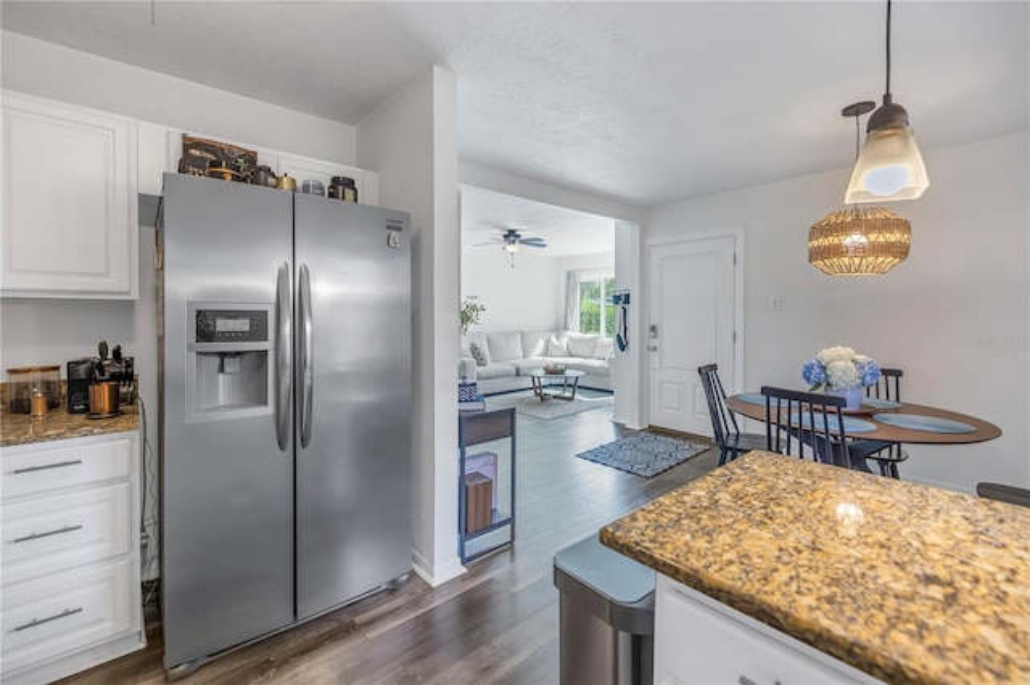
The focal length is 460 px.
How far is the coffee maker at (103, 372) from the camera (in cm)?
185.8
